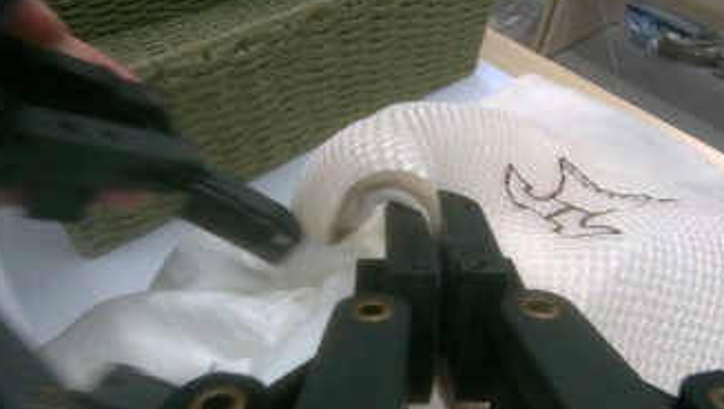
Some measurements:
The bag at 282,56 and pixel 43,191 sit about 18.9 centimeters from each other.
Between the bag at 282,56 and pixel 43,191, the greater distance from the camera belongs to the bag at 282,56.
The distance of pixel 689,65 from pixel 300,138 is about 206.8 centimeters.
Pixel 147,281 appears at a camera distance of 29.8 centimeters.
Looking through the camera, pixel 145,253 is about 31.1 centimeters away.
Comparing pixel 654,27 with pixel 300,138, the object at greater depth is pixel 654,27.
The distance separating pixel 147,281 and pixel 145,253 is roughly 2.2 centimeters.
